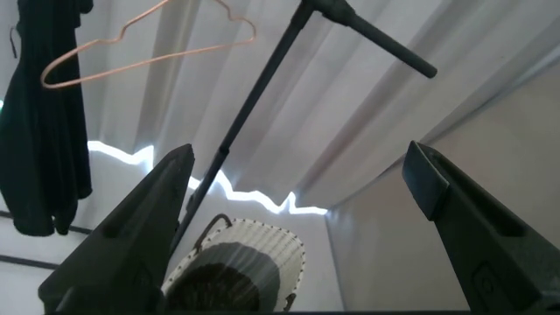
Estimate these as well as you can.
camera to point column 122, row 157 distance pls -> 1312 mm
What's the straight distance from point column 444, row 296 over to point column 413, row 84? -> 845 mm
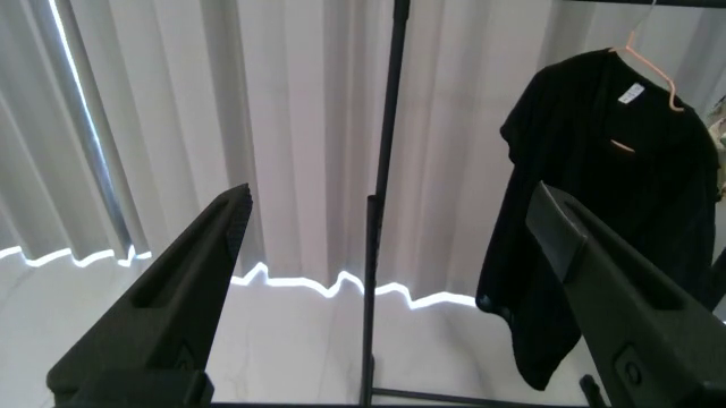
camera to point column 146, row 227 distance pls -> 1424 mm
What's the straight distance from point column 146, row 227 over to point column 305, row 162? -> 717 mm
